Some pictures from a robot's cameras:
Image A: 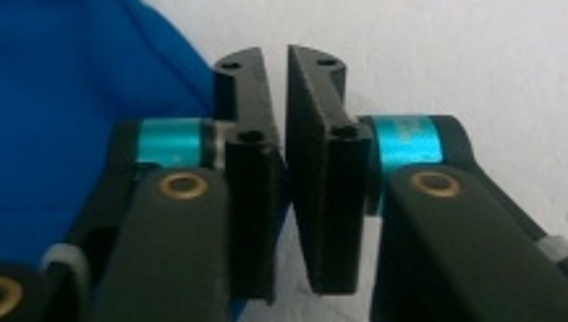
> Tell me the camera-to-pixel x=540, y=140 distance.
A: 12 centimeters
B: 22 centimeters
A
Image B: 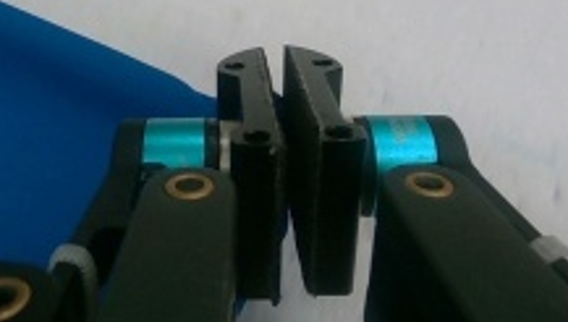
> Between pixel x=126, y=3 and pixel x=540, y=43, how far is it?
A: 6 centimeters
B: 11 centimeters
B
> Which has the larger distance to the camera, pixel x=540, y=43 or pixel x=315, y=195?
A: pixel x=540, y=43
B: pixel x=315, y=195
A
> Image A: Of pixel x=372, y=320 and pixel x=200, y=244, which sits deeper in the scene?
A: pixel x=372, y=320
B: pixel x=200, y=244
A
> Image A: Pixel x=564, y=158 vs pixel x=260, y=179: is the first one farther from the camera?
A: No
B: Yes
B
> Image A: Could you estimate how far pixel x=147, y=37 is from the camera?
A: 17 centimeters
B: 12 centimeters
B
